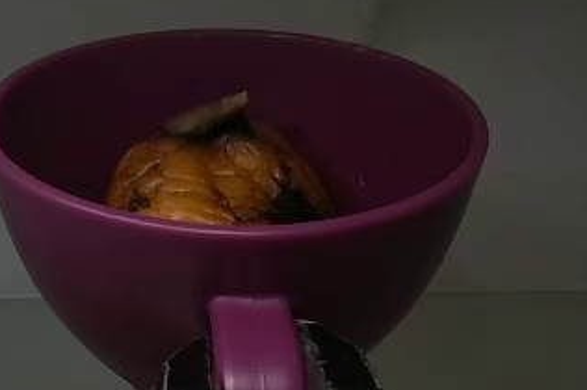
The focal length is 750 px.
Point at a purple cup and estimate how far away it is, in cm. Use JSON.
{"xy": [138, 283], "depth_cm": 11.1}
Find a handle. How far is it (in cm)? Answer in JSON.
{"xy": [253, 329], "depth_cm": 9.8}
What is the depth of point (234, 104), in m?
0.178
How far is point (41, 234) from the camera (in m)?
0.119
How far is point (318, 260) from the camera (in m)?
0.108
